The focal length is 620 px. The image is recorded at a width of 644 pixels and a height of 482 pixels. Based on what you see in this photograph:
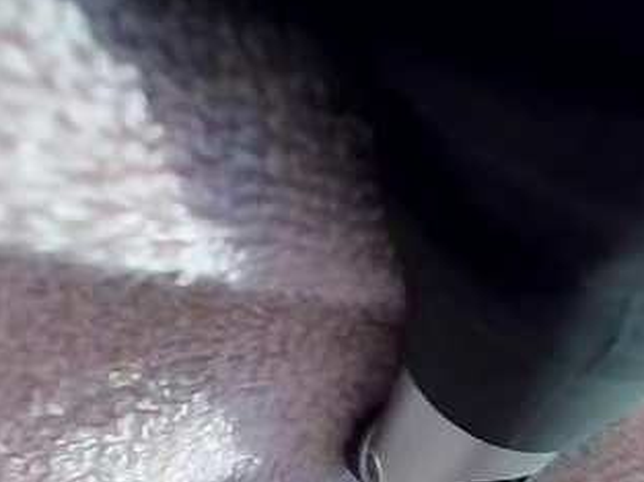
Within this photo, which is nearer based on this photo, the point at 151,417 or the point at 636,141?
the point at 636,141

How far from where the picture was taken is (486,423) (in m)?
0.073

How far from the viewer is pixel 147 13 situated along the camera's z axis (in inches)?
2.95

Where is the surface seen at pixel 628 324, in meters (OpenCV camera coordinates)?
(0.035, 0.009, 0.067)

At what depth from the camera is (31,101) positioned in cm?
7.4

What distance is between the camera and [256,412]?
0.282 feet

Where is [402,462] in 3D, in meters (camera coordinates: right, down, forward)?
(0.010, 0.029, 0.078)

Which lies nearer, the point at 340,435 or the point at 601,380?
the point at 601,380

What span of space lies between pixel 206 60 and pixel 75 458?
0.055 metres

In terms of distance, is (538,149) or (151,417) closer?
(538,149)

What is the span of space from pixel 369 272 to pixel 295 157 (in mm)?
18

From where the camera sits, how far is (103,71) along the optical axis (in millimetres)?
75

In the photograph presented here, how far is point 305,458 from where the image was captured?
0.301 feet

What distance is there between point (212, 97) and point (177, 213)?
16mm

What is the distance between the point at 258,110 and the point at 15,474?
61 millimetres

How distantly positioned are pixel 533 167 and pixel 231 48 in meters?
0.038

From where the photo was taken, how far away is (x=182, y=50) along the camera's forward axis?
7.7 centimetres

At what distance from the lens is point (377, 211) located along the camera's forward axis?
0.086m

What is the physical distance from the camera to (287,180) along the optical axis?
0.277 ft

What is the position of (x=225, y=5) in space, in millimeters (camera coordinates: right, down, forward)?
(-10, -26, 77)
